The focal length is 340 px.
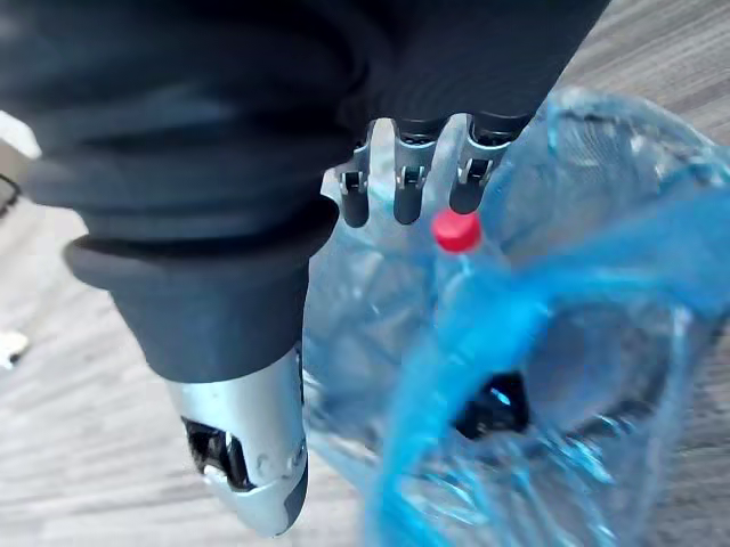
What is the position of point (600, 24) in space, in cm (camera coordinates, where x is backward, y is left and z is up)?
(-58.3, -41.8, 44.5)

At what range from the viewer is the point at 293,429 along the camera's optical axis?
89mm

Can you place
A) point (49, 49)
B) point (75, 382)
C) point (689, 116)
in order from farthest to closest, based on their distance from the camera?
point (75, 382)
point (689, 116)
point (49, 49)

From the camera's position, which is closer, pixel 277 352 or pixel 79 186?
pixel 79 186

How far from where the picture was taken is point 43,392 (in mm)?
831

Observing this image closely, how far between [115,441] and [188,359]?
72.8 centimetres

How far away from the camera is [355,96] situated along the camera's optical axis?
62 millimetres

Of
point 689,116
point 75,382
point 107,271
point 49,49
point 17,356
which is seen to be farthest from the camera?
point 17,356

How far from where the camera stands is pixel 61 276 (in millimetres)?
1194

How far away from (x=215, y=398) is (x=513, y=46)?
8.4 centimetres

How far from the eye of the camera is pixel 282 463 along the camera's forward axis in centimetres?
8.9

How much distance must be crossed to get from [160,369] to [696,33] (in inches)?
30.13

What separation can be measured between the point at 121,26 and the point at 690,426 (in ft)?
1.284

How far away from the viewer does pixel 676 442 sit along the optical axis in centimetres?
26.3

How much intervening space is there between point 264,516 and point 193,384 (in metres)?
0.049

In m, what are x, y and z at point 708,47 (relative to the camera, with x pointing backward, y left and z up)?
(-0.454, -0.483, 0.325)

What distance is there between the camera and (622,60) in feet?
1.690

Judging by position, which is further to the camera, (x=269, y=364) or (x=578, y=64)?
(x=578, y=64)

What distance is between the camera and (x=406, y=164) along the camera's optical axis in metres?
0.135

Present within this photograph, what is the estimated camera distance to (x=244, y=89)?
0.148ft

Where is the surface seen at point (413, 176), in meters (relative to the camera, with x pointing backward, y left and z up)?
(-0.149, -0.025, 0.047)

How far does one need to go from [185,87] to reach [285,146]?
0.59 inches

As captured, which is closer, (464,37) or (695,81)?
(464,37)
